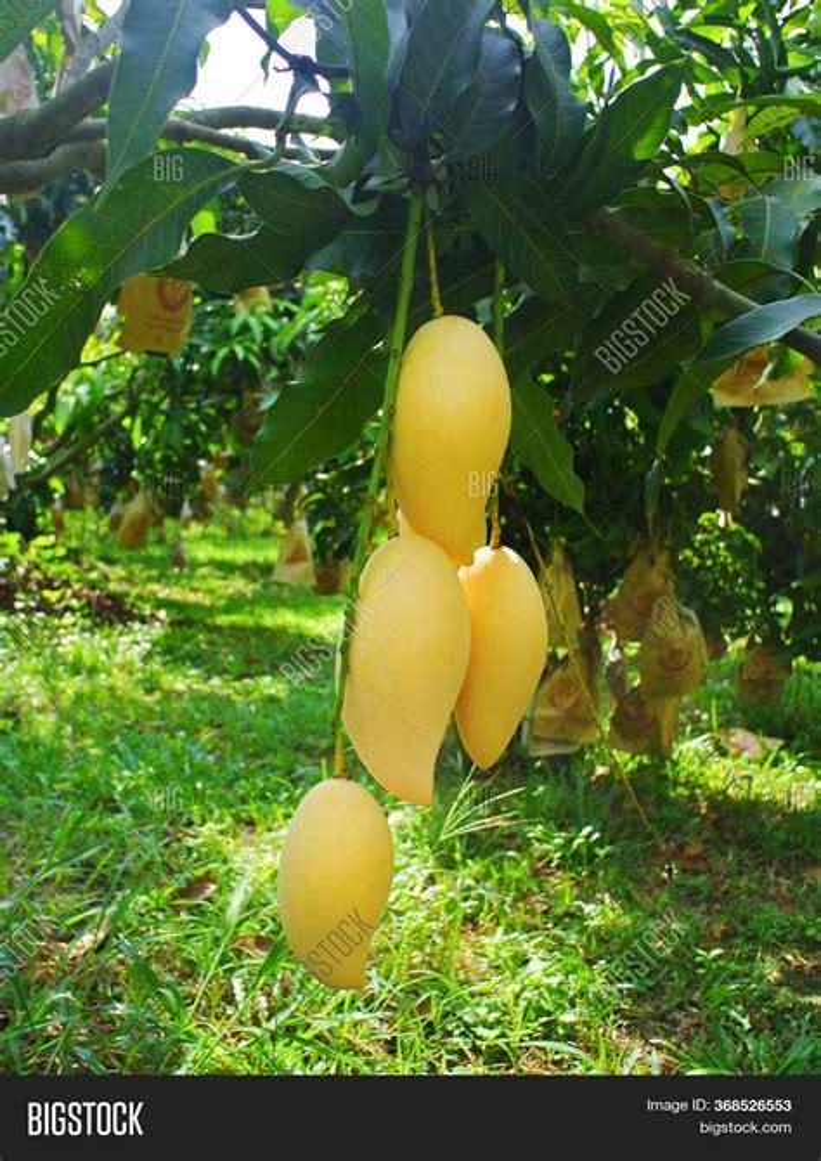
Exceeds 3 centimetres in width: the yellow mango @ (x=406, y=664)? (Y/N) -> Y
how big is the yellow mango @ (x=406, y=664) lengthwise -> Measured along its longest side, the yellow mango @ (x=406, y=664) is about 14.2 centimetres.
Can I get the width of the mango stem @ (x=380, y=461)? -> In reality, the mango stem @ (x=380, y=461) is 0.6 centimetres wide.
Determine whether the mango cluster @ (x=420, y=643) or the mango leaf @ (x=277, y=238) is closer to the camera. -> When the mango cluster @ (x=420, y=643) and the mango leaf @ (x=277, y=238) are compared by distance to the camera, the closer is the mango cluster.
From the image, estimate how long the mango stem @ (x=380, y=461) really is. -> Measured along its longest side, the mango stem @ (x=380, y=461) is about 33.0 centimetres.
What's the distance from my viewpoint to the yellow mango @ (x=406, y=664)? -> The distance between the lens and the yellow mango @ (x=406, y=664) is 90.8 centimetres.
